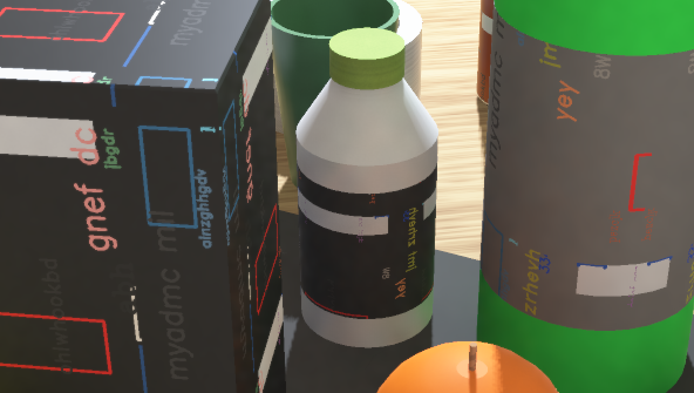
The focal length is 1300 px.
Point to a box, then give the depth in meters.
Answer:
(115, 217), 0.361 meters

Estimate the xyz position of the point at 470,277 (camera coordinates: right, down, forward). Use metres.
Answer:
(0.057, 0.037, 0.599)

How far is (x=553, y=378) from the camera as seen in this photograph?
20.24 inches

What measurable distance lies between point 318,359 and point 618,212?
0.148m

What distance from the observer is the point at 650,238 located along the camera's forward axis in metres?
0.478

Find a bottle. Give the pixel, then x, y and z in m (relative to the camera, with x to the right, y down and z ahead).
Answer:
(367, 197), at (0.008, 0.000, 0.516)

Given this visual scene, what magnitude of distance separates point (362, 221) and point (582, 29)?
0.129 m

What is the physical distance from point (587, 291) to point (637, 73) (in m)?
0.091

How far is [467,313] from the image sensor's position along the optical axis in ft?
1.886

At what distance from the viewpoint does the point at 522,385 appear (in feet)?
1.421

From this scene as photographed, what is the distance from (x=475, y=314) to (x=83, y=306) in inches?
9.32

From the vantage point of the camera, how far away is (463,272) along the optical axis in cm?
60.2

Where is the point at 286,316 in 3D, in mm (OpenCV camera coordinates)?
(-27, 53, 574)

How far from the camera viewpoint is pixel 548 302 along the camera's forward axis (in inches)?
19.59

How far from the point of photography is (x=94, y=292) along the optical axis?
0.376m

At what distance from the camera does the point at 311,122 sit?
52.2 centimetres
